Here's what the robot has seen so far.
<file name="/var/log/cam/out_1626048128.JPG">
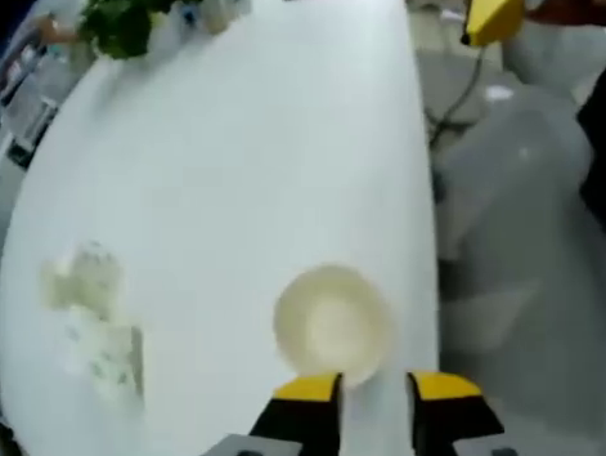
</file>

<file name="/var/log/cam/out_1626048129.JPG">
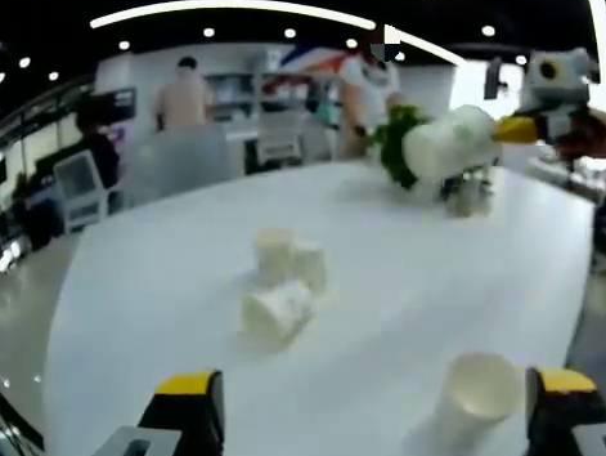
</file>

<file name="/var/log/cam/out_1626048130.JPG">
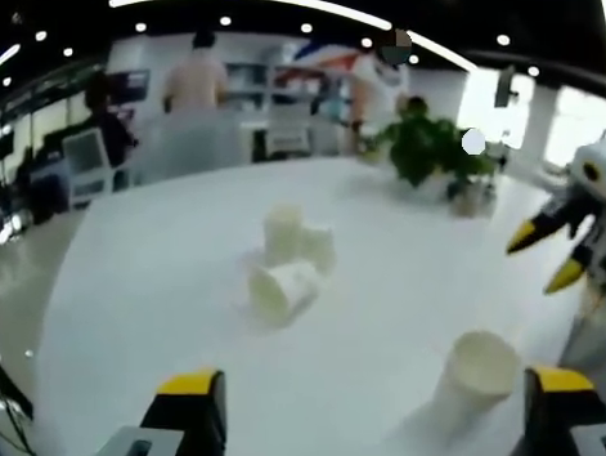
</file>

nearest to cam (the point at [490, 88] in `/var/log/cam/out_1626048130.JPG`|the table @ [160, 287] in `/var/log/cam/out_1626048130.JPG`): the table @ [160, 287] in `/var/log/cam/out_1626048130.JPG`
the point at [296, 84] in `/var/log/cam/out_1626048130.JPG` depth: 4.93 m
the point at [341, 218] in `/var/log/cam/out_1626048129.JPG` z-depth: 0.72 m
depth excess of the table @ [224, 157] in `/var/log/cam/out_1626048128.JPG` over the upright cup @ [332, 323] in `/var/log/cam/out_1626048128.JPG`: 0.18 m
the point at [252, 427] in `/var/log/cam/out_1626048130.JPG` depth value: 0.22 m
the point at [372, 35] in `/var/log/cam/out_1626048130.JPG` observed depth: 4.93 m
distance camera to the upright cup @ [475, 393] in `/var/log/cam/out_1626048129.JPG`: 0.16 m
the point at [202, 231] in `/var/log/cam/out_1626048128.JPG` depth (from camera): 0.30 m
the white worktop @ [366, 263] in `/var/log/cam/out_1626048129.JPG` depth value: 0.52 m
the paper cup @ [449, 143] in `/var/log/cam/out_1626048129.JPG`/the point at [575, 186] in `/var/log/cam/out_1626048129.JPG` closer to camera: the paper cup @ [449, 143] in `/var/log/cam/out_1626048129.JPG`
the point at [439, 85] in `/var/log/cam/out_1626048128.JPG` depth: 0.79 m
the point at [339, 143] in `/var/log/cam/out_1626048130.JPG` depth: 2.59 m
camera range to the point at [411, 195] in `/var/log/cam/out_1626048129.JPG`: 0.82 m
